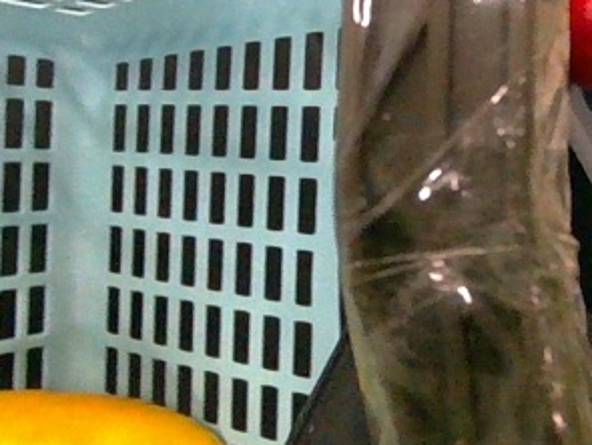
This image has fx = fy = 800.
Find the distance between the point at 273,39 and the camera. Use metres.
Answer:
0.280 metres
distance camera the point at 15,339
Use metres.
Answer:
0.343 metres
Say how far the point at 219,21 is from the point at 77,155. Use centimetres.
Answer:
10.4 centimetres
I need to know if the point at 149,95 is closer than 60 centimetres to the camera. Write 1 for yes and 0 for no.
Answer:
1
